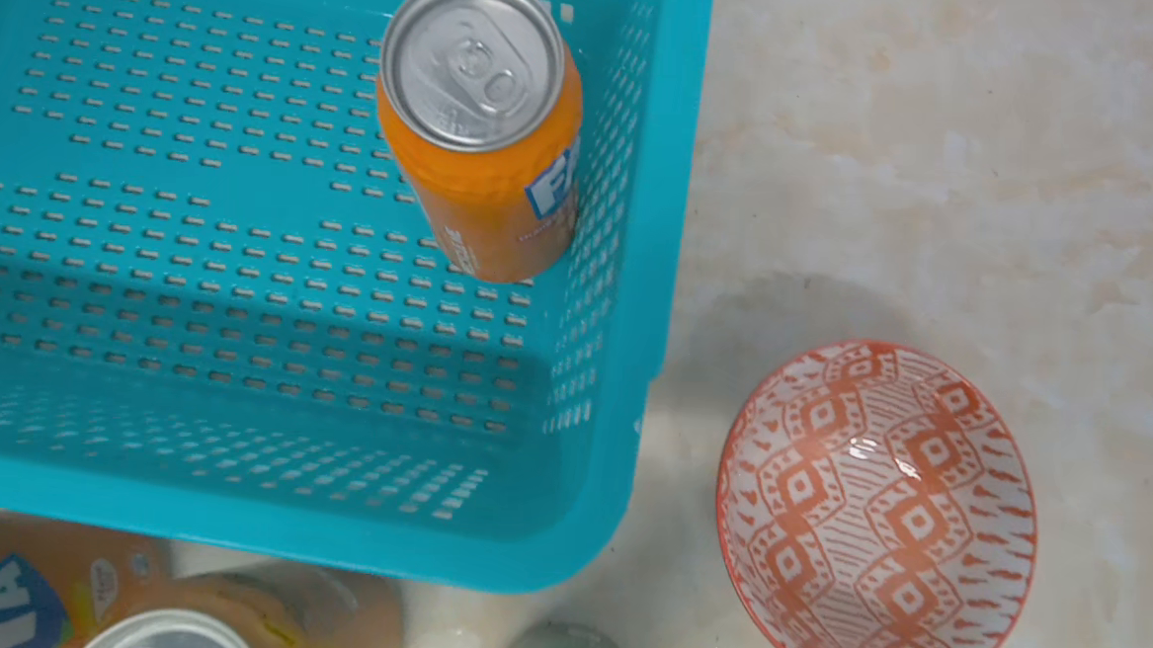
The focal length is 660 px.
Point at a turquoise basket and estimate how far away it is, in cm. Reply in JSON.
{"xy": [61, 272], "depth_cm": 29.1}
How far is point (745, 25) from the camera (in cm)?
33.6
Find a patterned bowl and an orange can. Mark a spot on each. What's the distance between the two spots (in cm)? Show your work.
Patterned bowl: pixel (878, 530), depth ~ 27.7 cm
Orange can: pixel (483, 94), depth ~ 19.4 cm
Offset in the image plane ~ 20.7 cm
Depth offset = 27.7 - 19.4 = 8.3 cm
Straight-line distance = sqrt(offset in the image plane**2 + depth offset**2) = sqrt(20.7**2 + 8.3**2) = 22.3 cm
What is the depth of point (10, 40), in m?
0.307
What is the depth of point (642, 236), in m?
0.201
